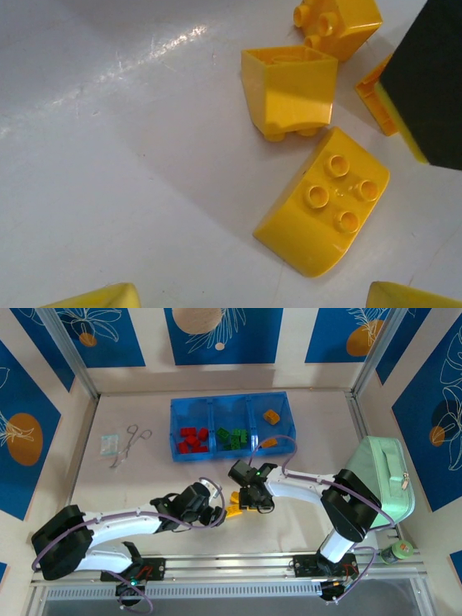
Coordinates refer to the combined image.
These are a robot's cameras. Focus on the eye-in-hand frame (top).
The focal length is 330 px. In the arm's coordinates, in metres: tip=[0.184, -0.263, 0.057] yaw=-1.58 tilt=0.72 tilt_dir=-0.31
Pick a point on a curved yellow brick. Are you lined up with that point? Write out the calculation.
Curved yellow brick: pixel (322, 203)
Going straight down, the gripper lands at: (227, 287)
Offset right in the picture ≈ 0.033 m
Offset up in the picture ≈ 0.031 m
Picture right, in the arm's axes = (cos(yaw), sin(yaw)) = (cos(-1.58), sin(-1.58)) = (-0.009, -1.000)
Picture up, in the arm's axes = (-sin(yaw), cos(yaw)) = (1.000, -0.009)
Move = offset right · picture right + offset up · picture up = 0.033 · (-0.009, -1.000) + 0.031 · (1.000, -0.009) = (0.031, -0.033) m
Goal = tip + move = (0.184, -0.263) + (0.031, -0.033) = (0.215, -0.296) m
Length of the move = √(0.031² + (-0.033)²) = 0.045 m
Lined up (within 0.02 m)? 0.045 ≥ 0.02, so no
